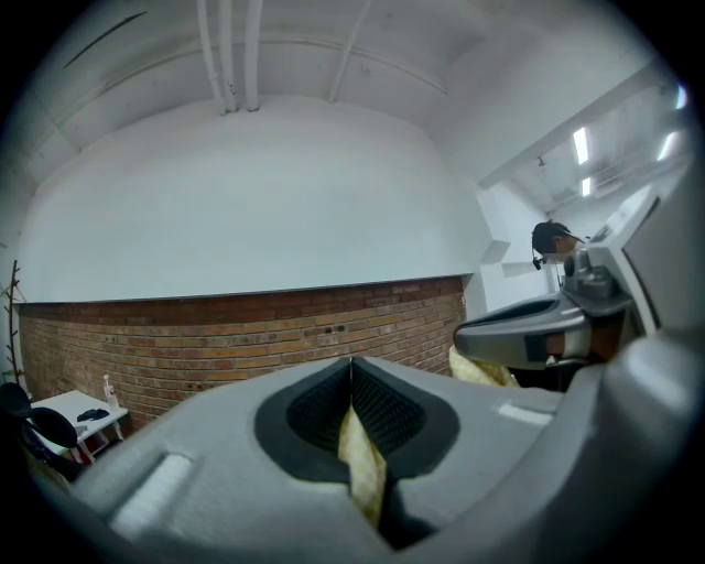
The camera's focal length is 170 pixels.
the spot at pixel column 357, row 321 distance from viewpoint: 92.4 cm
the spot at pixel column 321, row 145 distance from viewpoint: 91.7 cm
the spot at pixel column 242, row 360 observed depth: 69.5 cm
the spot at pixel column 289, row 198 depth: 79.2 cm
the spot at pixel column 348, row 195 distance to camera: 91.0 cm
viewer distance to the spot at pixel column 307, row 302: 85.2 cm
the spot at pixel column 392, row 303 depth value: 101.6 cm
